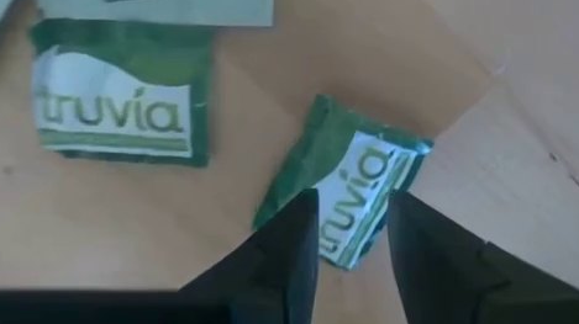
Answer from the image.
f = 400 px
### Is the green Truvia packet located at (122, 72) more than 0.023 m in width?
Yes

